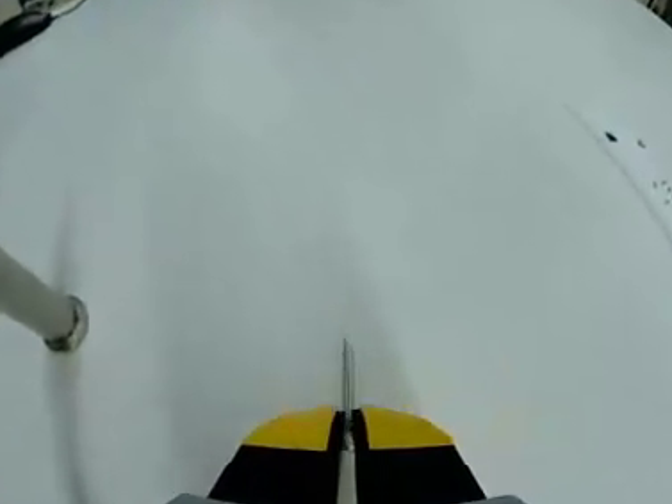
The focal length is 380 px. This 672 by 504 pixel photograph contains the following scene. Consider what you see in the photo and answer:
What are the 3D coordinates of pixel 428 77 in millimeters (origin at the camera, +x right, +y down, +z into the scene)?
(59, -112, 219)

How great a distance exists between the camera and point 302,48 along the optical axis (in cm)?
23.3

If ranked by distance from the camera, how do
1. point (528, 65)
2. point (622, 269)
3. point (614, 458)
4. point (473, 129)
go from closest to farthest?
point (614, 458), point (622, 269), point (473, 129), point (528, 65)

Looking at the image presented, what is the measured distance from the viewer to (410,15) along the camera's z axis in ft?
0.881

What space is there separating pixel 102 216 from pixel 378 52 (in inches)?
7.90

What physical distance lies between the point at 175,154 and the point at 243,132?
38 millimetres

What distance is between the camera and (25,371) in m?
0.120

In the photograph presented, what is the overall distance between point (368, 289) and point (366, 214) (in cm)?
3.6

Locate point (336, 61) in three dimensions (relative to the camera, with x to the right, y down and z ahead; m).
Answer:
(0.000, -0.124, 0.225)

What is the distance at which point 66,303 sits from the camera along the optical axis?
0.127 meters

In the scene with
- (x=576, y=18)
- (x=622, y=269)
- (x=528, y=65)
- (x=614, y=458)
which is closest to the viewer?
(x=614, y=458)

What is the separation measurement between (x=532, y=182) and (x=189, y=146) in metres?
0.181

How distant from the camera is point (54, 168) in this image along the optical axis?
178 millimetres

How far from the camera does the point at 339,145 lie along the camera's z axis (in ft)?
0.605

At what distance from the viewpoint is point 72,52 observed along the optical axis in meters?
0.253

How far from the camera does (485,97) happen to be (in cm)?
21.2

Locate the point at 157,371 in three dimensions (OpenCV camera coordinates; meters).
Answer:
(-0.067, 0.045, 0.127)

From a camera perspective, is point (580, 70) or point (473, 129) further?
point (580, 70)

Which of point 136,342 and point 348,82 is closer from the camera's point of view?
point 136,342

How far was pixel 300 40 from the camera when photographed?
0.785 ft

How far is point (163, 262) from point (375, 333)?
0.304ft

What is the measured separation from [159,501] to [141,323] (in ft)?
0.232

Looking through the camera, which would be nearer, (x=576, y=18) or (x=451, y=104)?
(x=451, y=104)
